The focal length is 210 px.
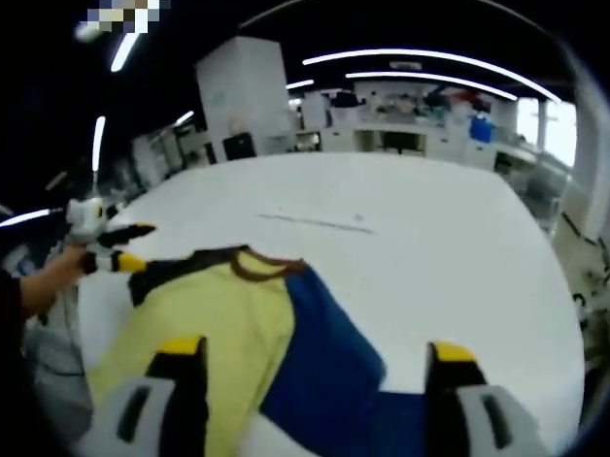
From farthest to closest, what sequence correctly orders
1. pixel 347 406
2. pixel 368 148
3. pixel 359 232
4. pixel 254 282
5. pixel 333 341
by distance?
pixel 368 148, pixel 359 232, pixel 254 282, pixel 333 341, pixel 347 406

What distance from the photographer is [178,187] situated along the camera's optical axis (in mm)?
1068

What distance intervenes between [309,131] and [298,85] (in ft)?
9.540

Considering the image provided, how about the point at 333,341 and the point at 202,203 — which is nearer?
the point at 333,341

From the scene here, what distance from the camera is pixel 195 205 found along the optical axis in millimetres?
671

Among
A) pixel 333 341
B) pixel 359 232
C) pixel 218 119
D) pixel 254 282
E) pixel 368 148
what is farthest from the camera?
pixel 218 119

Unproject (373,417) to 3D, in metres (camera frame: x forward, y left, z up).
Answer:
(0.110, -0.058, -0.160)

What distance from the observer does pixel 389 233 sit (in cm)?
32.5

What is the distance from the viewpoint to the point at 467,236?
0.272 meters

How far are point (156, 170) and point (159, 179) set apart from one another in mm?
287

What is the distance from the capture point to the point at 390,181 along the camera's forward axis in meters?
0.510

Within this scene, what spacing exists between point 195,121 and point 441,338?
13.399 feet

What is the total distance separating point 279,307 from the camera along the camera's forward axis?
0.776 ft

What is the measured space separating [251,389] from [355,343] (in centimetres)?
11.7

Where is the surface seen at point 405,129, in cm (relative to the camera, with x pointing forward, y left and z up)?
(177.8, -103.0, 106.4)

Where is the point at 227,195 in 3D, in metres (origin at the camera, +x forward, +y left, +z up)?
(0.662, 0.264, 0.116)

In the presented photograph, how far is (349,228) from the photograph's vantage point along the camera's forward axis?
360 millimetres

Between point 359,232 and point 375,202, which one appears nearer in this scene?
point 359,232

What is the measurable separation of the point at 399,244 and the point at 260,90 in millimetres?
3300

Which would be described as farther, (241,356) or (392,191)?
(392,191)

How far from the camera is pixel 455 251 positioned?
25.3 cm

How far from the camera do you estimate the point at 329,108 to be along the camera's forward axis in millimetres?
2178

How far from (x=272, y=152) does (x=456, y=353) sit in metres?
3.176
